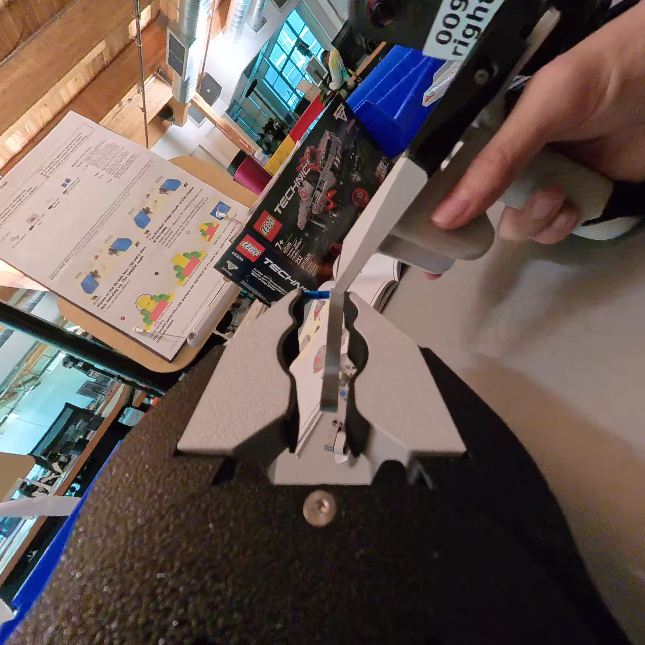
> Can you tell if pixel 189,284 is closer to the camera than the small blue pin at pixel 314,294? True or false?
False.
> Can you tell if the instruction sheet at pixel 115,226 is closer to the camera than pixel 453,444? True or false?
False.
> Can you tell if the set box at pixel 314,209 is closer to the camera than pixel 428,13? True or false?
False.
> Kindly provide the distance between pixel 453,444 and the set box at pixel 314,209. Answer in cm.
38.0 centimetres.
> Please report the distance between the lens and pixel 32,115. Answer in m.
3.516 metres.
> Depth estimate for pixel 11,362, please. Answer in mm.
4220 millimetres.
